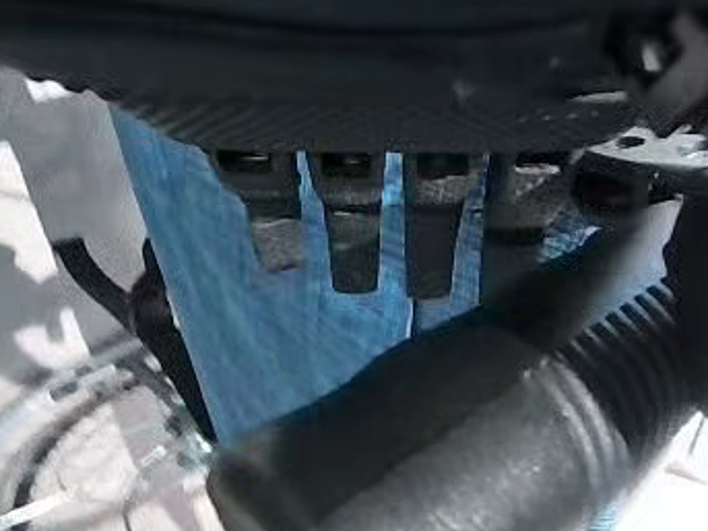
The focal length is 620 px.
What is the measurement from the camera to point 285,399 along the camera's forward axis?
1.069 ft

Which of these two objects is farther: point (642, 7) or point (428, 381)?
point (428, 381)

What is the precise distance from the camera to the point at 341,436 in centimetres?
8.4

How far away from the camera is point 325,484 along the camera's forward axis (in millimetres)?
77

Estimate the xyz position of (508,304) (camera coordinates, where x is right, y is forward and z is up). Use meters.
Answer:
(0.026, 0.103, -0.006)

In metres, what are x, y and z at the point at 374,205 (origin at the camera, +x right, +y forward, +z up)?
(0.004, 0.124, 0.011)

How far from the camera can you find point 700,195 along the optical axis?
0.074 meters

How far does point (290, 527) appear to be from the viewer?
0.073 meters

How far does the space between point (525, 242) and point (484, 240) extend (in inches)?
0.71

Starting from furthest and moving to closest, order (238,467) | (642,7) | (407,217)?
1. (407,217)
2. (238,467)
3. (642,7)

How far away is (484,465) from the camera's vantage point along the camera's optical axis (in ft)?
0.265

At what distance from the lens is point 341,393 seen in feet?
0.309

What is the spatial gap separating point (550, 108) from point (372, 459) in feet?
0.158

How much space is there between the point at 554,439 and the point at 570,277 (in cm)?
3.2

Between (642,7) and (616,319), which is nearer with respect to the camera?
(642,7)

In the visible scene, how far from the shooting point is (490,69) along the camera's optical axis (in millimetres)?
65

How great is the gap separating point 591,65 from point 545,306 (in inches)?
1.79

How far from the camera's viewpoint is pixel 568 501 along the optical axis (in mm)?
83

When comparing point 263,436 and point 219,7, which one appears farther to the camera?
point 263,436

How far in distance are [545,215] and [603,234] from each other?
13mm

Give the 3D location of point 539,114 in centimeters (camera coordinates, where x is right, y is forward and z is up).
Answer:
(2.1, 7.2, 1.7)

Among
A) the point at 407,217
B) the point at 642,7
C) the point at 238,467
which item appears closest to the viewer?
the point at 642,7

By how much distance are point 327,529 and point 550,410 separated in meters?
0.038
